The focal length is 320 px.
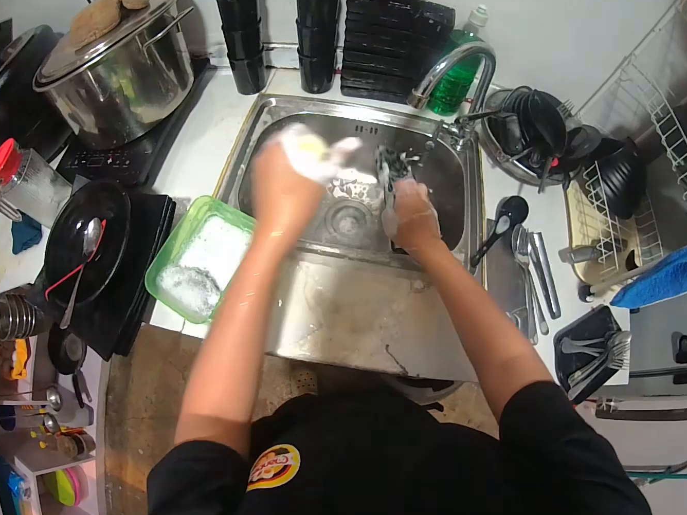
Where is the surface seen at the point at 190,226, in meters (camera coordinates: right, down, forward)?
(-0.227, -0.049, 0.432)

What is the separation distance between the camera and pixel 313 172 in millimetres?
294

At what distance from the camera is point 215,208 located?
1.508ft

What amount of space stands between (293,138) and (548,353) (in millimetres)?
521

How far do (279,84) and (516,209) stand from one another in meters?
0.537

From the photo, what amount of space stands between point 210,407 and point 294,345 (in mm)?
185

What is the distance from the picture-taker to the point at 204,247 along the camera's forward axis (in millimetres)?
452

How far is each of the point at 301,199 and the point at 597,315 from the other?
1.933 ft

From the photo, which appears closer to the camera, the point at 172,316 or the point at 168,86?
the point at 172,316

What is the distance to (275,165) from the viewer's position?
0.288m

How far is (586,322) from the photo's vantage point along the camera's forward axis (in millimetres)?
466

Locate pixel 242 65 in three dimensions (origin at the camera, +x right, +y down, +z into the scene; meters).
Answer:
(-0.199, -0.381, 0.521)

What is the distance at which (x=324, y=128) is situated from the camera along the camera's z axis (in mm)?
821

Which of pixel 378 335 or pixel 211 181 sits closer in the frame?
pixel 378 335

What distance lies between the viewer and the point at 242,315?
28.7 centimetres

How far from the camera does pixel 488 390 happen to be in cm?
31.2

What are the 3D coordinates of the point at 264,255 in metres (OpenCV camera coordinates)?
(-0.073, -0.003, 0.292)

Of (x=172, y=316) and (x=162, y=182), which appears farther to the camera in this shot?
(x=162, y=182)

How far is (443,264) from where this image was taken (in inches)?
16.25

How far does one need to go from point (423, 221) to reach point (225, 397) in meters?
0.347

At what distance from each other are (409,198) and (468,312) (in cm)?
19.8
